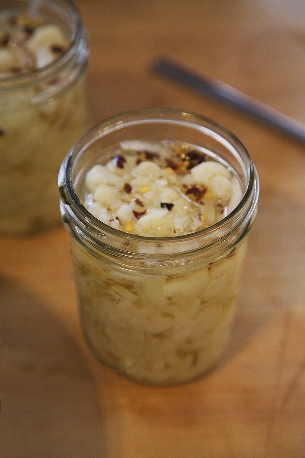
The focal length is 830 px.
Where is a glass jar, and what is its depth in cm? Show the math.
Pixel: (157, 274)
Edges: (155, 109), (159, 382)
Apparent span = sqrt((159 - 155)^2 + (382 - 109)^2) = 273 px
Actual span: about 11.8 cm
Depth = focal length * actual span / apparent span = 830 * 11.8 / 273 = 35.9 cm
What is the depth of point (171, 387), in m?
0.402
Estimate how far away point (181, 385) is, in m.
0.404
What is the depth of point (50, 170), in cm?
44.5
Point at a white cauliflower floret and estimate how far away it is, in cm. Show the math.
Pixel: (208, 172)
Edges: (191, 175), (227, 169)
Apparent span = sqrt((227 - 191)^2 + (175 - 169)^2) = 36 px
Actual span: about 1.6 cm
Depth = focal length * actual span / apparent span = 830 * 1.6 / 36 = 36.9 cm
